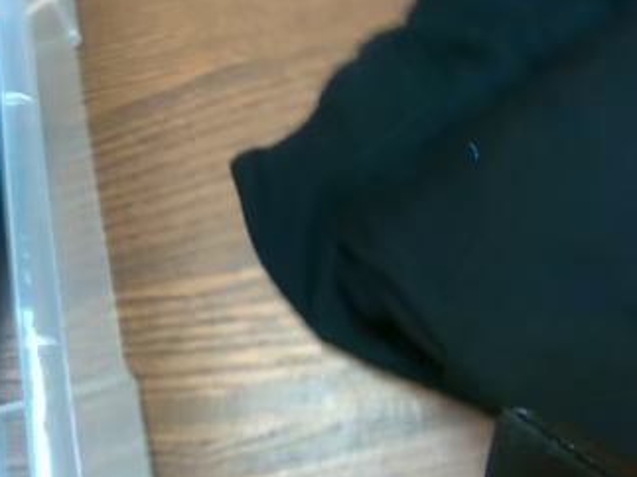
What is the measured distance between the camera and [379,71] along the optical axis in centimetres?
30.3

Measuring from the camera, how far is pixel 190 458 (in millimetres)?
272

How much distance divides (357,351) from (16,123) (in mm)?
165

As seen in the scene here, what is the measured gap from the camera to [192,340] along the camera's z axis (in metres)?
0.291

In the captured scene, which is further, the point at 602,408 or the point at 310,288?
the point at 310,288

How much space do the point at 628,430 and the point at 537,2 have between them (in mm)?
186

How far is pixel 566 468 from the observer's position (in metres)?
0.085

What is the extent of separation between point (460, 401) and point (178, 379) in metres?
0.118

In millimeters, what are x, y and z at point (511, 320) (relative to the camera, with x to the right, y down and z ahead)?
(62, 27, 229)

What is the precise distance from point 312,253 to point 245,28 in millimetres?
146

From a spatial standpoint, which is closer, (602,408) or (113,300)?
(602,408)

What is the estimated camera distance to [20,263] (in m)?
0.162

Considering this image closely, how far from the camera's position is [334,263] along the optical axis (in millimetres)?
282

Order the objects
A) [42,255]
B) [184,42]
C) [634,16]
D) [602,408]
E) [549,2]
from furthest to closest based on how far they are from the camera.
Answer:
[184,42] > [549,2] > [634,16] > [602,408] > [42,255]

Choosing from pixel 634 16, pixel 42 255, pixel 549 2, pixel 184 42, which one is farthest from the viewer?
pixel 184 42

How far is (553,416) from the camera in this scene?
22.1 cm

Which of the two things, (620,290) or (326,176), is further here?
(326,176)

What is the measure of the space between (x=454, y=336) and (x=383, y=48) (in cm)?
14.5

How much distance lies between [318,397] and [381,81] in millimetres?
144

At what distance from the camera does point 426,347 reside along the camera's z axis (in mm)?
233

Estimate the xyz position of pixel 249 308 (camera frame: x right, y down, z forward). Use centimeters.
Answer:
(-3.2, 3.2, 29.5)

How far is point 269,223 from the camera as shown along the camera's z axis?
11.81 inches

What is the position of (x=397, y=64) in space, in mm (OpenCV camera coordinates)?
(35, -80, 302)
